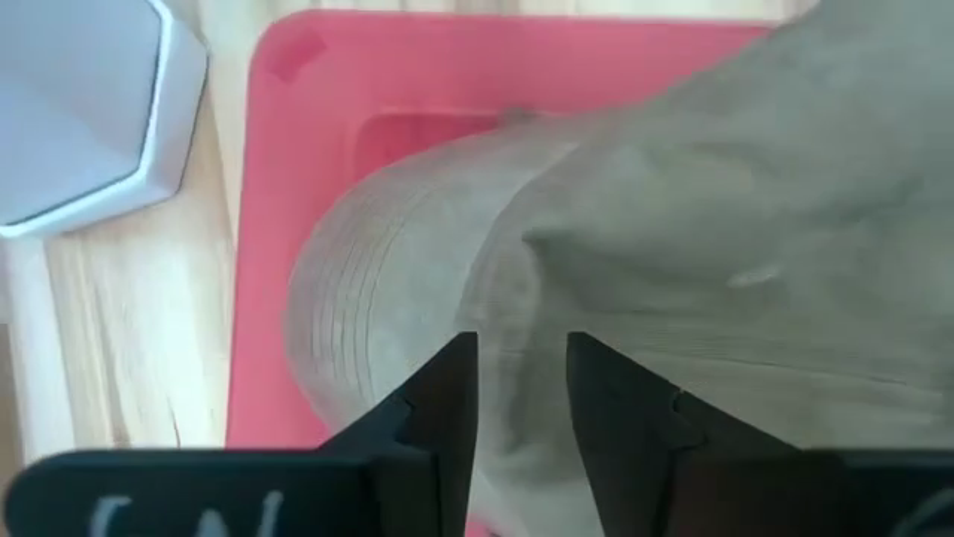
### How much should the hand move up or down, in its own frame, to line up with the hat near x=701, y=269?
18 mm up

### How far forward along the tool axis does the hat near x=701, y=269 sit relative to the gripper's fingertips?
9 mm

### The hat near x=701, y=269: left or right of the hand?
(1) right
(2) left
1

